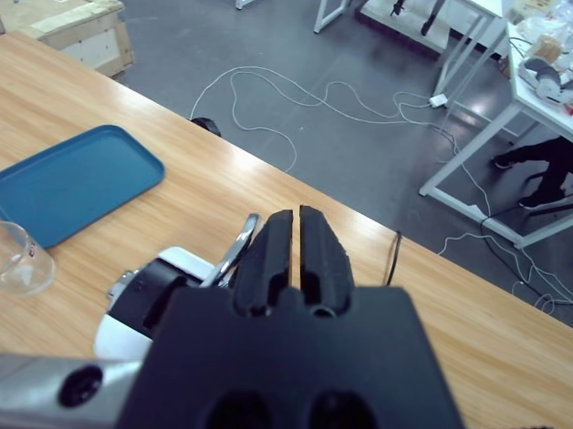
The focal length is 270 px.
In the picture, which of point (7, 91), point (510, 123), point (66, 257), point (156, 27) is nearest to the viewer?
point (66, 257)

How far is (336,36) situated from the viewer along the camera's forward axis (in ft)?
8.853

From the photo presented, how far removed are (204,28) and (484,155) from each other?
8.148 feet

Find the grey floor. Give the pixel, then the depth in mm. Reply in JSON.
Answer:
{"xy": [359, 158], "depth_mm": 1811}

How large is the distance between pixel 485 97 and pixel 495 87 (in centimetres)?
39.5

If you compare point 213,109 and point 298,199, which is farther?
point 213,109

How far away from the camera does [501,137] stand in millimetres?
2431

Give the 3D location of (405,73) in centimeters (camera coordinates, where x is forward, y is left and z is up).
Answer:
(263.9, -115.0, 136.5)

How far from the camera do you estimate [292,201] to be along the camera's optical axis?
54.2cm

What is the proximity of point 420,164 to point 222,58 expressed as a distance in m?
1.636

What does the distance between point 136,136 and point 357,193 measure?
4.303 ft

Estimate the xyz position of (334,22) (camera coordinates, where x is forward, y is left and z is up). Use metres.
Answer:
(2.860, -0.496, 1.990)

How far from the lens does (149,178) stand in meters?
0.494

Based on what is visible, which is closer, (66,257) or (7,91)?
(66,257)

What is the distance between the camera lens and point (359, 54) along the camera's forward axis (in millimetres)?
2619

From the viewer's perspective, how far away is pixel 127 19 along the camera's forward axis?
6.730ft

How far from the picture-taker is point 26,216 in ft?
1.348

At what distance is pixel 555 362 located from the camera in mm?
478
